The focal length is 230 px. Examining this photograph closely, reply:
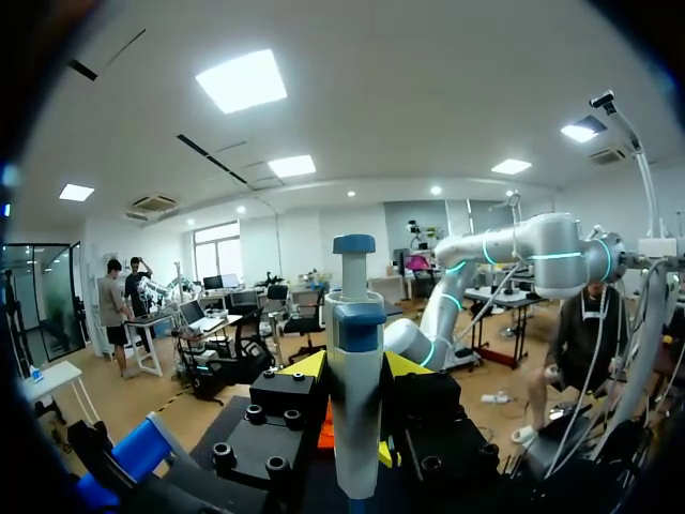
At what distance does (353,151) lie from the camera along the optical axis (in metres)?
2.79

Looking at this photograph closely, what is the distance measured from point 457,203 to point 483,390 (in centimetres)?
505.1

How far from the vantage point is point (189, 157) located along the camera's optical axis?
6.350 feet

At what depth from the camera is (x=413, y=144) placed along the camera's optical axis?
8.615ft

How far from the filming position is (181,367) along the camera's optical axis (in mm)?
2088

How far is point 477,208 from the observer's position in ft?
17.68

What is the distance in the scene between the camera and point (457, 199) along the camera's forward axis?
546.3cm

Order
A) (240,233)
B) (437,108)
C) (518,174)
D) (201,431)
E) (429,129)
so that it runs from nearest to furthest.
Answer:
(201,431), (437,108), (429,129), (518,174), (240,233)

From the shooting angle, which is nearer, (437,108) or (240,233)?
(437,108)

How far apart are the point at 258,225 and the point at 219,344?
11.958 ft

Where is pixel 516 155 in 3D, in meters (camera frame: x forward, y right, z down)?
(2.646, 2.633, -1.819)

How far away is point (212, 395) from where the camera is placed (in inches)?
68.98

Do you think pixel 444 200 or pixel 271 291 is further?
pixel 444 200

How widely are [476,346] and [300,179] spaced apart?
3676mm

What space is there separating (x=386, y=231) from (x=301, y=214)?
210.9 centimetres

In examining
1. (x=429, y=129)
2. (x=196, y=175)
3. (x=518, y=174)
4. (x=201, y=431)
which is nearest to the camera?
(x=201, y=431)

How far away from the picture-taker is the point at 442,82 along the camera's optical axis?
1.36 m

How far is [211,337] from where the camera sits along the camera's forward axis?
271.3 cm

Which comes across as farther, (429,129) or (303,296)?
(303,296)

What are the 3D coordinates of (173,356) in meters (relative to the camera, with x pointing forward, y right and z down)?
(2.592, -2.882, 1.410)

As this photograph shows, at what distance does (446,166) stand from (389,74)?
8.168 ft

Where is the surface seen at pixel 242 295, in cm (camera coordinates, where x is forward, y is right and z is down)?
(487.1, -261.0, 63.2)

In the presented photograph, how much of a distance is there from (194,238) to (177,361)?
420.3cm
